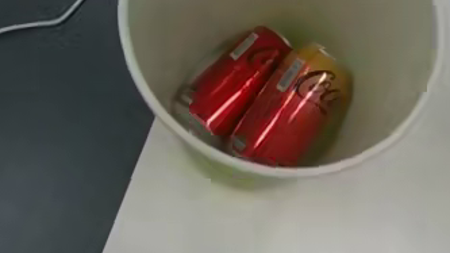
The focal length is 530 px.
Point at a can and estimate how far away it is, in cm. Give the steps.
Location: (306, 92)
Edge pixels: (263, 90), (321, 133)
Size in pixels = sqrt((321 - 263)^2 + (133 - 90)^2) = 72 px
True size: about 6.3 cm
Distance from the camera = focal length * true size / size in pixels = 530 * 6.3 / 72 = 46.4 cm
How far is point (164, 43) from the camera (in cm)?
42.4
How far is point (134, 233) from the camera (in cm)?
53.2
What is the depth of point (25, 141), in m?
1.309
